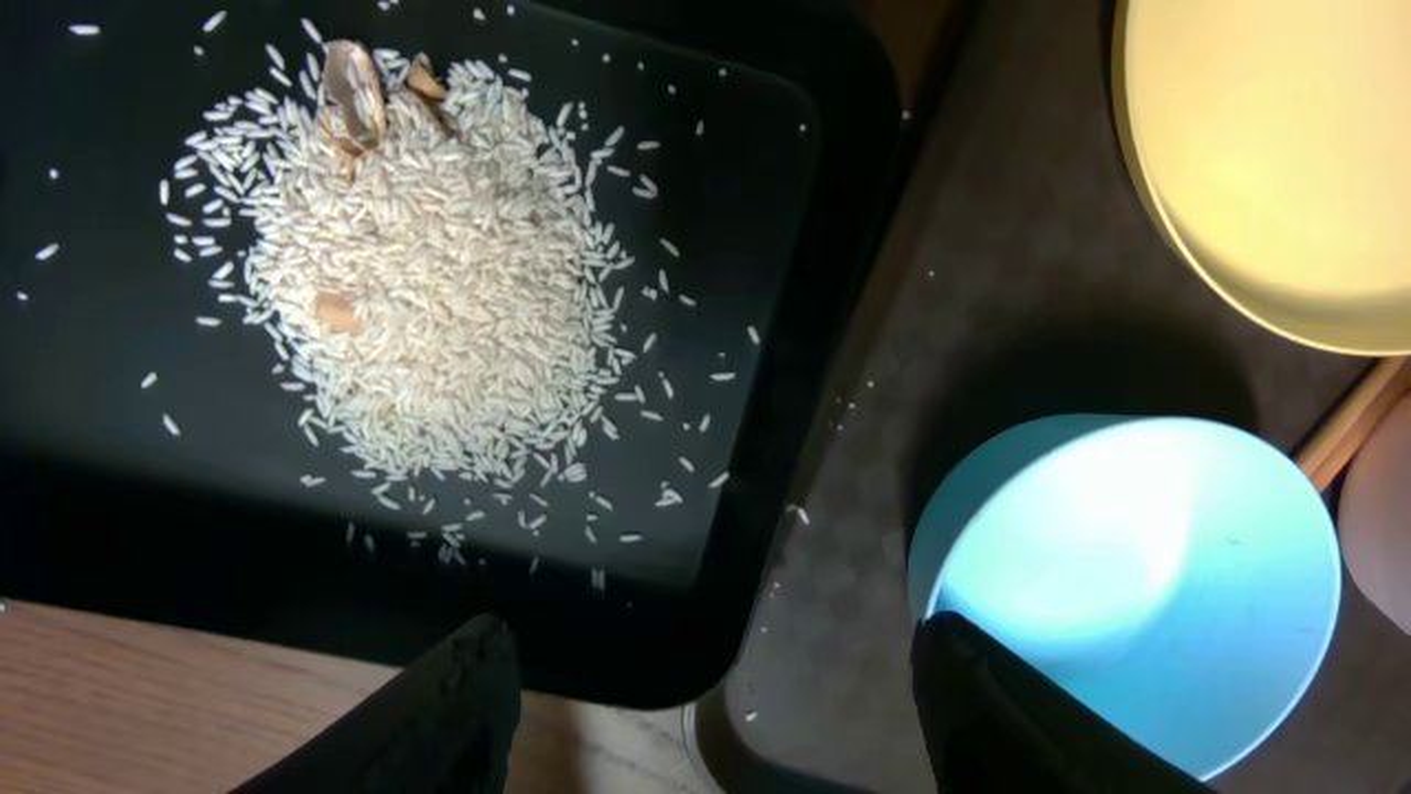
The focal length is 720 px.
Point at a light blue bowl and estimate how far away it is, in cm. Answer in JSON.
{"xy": [1125, 541], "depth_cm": 24.0}
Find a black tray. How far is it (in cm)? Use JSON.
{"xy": [168, 530], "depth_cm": 21.2}
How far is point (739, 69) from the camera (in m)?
0.197
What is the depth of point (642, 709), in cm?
19.4
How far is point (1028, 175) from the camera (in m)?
0.210
